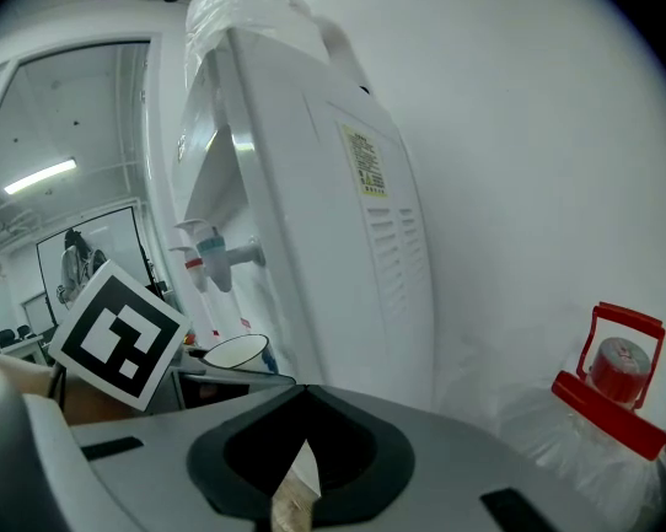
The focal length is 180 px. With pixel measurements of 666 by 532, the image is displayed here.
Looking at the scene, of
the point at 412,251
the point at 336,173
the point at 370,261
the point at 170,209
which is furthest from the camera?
the point at 170,209

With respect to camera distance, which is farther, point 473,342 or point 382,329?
point 473,342

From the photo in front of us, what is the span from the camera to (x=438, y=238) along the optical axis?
291mm

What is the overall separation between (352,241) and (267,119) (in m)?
0.099

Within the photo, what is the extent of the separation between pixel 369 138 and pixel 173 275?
30.77 inches

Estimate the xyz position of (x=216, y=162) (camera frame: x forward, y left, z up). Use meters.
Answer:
(0.124, 0.090, 0.085)

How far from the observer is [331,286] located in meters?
0.119

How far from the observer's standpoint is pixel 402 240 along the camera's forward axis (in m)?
0.215

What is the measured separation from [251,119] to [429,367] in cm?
41.0

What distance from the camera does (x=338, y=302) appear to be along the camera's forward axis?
0.403 feet

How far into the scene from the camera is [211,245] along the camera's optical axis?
0.133 m

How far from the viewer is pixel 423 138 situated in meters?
0.262

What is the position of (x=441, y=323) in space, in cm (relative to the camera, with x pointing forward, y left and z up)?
(31.4, -20.4, -10.2)

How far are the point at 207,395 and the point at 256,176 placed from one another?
0.143 metres

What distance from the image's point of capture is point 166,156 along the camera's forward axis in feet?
1.822

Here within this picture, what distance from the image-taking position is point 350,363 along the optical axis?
0.127 m

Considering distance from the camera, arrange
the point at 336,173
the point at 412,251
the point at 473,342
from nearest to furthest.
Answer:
1. the point at 336,173
2. the point at 412,251
3. the point at 473,342

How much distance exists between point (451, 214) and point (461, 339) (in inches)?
8.68

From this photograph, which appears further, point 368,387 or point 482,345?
point 482,345

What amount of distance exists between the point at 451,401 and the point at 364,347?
372mm

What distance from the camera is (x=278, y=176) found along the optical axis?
0.097m

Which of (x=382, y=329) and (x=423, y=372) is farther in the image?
(x=423, y=372)

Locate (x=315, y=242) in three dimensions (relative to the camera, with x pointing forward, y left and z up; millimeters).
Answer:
(112, 11, 14)
